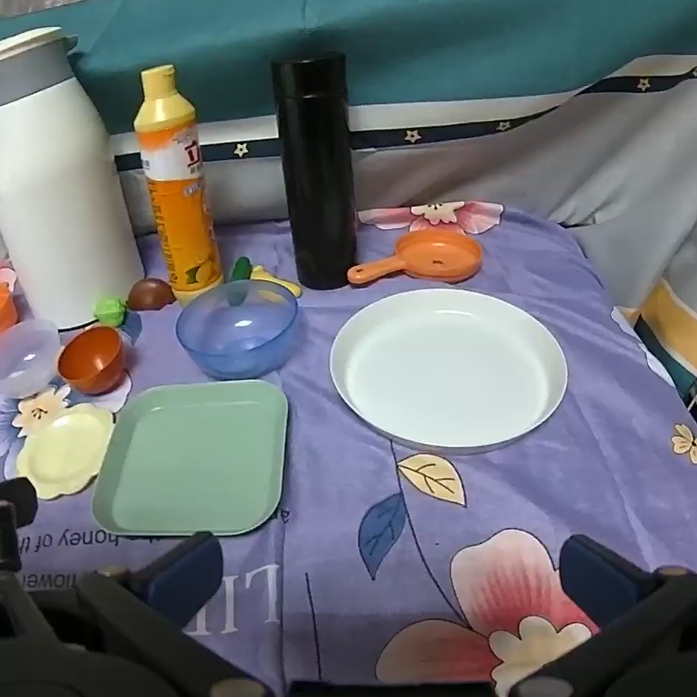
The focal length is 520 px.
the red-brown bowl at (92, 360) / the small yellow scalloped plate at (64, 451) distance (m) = 0.10
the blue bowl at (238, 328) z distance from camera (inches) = 19
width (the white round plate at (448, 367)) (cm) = 19
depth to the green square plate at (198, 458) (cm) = 36
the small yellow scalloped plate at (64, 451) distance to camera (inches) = 14
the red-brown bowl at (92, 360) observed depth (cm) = 42
